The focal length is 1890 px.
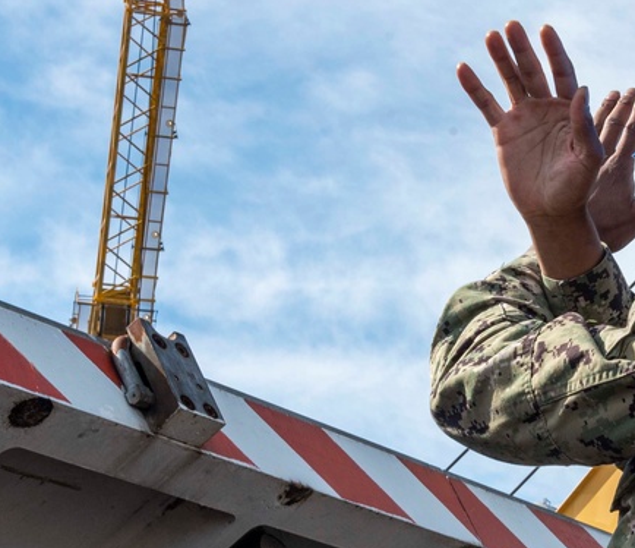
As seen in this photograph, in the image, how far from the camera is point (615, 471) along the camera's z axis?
6747mm

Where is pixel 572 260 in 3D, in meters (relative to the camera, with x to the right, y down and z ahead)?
(0.34, -0.02, 2.51)

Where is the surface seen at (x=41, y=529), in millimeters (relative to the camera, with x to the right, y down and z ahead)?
(-537, 497, 3689)

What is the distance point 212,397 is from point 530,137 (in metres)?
1.12

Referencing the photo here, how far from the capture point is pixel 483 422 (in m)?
2.33

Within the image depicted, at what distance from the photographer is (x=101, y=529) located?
3.74m

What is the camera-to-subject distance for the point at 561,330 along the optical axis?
2.29 m

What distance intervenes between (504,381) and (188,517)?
1527mm

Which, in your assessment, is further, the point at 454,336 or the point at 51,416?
the point at 51,416

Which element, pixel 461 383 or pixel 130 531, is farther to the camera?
pixel 130 531

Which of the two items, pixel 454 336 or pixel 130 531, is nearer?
pixel 454 336

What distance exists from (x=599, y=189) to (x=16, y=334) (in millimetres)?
1103

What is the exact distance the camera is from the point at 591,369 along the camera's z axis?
2210 millimetres

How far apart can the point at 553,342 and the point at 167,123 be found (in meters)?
50.7

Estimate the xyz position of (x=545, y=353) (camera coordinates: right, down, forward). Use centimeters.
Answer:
(27, 10, 227)

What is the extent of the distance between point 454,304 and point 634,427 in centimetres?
36

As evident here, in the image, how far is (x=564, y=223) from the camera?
249 centimetres

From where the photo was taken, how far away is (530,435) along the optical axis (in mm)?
2279

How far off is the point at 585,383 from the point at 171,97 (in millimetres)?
50653

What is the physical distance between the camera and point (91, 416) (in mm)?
3295

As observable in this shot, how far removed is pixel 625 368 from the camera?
219 cm
